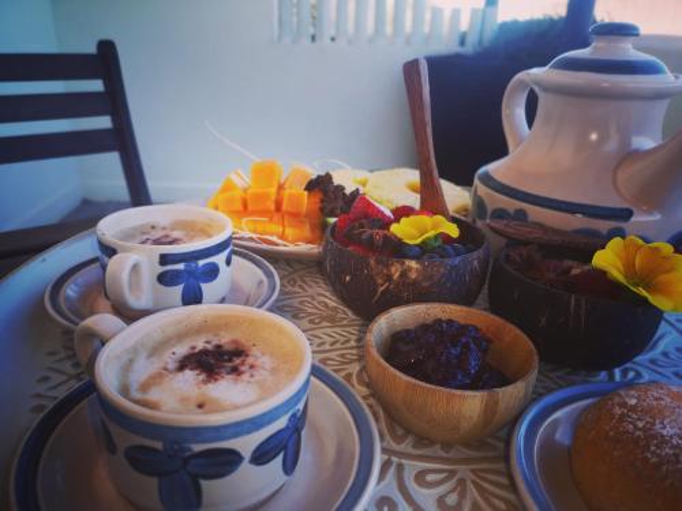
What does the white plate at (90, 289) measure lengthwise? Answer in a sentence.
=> In real life, the white plate at (90, 289) is about 16.8 cm long.
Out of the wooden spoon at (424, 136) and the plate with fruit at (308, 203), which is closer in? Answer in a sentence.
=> Of the wooden spoon at (424, 136) and the plate with fruit at (308, 203), the one in front from the camera's view is the wooden spoon.
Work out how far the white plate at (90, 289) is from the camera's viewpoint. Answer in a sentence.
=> The estimated depth of the white plate at (90, 289) from the camera is 53.1 cm.
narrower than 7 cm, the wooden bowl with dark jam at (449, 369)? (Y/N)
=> N
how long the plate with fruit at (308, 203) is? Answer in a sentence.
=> The physical length of the plate with fruit at (308, 203) comes to roughly 23.2 cm.
